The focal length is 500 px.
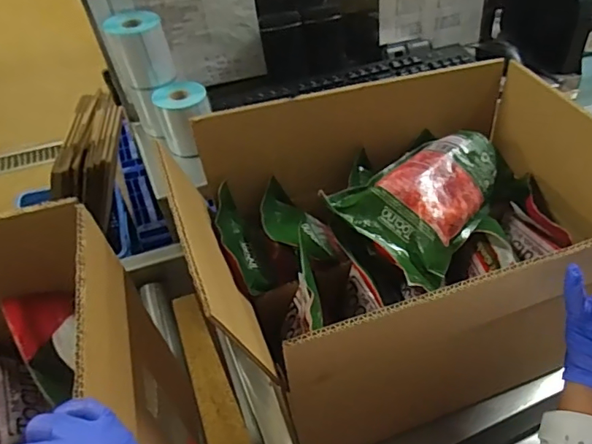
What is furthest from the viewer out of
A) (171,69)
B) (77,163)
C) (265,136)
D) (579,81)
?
(77,163)

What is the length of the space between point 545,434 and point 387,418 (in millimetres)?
249

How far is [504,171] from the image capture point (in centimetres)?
63.6

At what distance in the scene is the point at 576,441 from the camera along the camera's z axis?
377 mm

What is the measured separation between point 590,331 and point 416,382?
27.5 centimetres

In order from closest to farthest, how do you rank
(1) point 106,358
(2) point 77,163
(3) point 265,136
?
(1) point 106,358 → (3) point 265,136 → (2) point 77,163

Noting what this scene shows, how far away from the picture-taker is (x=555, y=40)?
0.851 m

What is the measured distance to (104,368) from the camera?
38.7cm

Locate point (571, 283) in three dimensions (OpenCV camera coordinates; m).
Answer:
(0.218, 0.048, 0.364)

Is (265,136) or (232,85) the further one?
(232,85)

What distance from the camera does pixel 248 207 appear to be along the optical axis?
0.650m

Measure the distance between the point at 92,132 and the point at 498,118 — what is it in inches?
54.45

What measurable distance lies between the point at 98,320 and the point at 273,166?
0.305 metres

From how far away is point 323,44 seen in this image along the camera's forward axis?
840 millimetres

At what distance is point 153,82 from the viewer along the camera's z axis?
762 millimetres

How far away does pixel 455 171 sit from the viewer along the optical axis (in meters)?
0.586

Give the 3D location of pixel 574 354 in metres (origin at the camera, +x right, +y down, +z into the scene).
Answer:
(0.250, 0.118, 0.407)

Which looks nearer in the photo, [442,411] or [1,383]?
[1,383]

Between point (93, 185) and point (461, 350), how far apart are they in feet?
4.371

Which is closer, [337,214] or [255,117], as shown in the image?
[337,214]

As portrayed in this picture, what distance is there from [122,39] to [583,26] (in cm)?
70.6

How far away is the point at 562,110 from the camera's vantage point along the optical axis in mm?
554

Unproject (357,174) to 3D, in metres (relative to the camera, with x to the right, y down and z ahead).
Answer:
(0.081, -0.058, 0.644)
